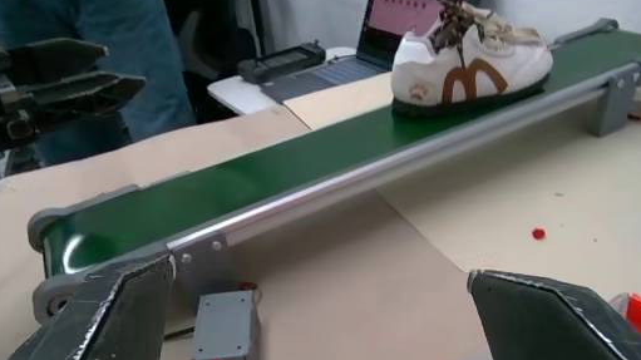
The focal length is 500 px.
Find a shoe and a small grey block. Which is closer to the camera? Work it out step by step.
Shoe: pixel (473, 63), depth ≈ 42.7 cm
Small grey block: pixel (227, 321), depth ≈ 32.6 cm
Comparison: 32.6 < 42.7
Answer: small grey block
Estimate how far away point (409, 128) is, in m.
0.442
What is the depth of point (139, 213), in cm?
38.6
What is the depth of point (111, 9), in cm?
85.2
